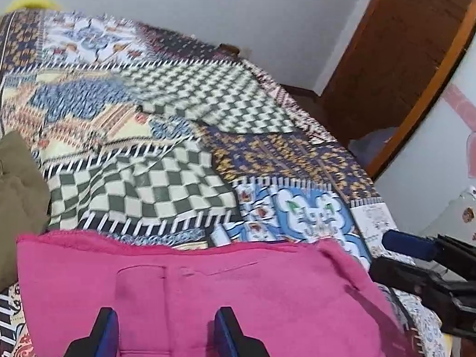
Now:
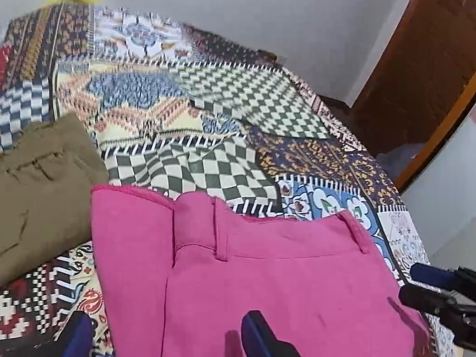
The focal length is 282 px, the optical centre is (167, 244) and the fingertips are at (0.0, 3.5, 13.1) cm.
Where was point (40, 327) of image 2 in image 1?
out of view
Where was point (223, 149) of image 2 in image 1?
[173, 157]
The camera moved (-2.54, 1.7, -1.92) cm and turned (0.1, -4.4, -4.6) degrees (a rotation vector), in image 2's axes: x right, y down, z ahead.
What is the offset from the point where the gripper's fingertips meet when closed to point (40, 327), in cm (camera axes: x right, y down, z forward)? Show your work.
In image 1: out of view, so can't triangulate
Depth: about 16.9 cm
Right of the camera: about -8.5 cm
Down from the camera: about 5.6 cm
Offset = (right, down, depth) - fingertips = (-8.5, 5.6, 16.9) - (0.0, 3.5, 13.1) = (-8.5, 2.1, 3.8) cm
Would closing now pinch that exact spot? no
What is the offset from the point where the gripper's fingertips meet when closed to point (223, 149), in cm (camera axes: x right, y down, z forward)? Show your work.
In image 1: (173, 157)
Lens distortion: too large to triangulate
Depth: about 27.2 cm
Right of the camera: about 5.7 cm
Down from the camera: about -9.6 cm
Offset = (right, down, depth) - fingertips = (5.7, -9.6, 27.2) - (0.0, 3.5, 13.1) = (5.7, -13.1, 14.1) cm
Would closing now pinch that exact spot? no
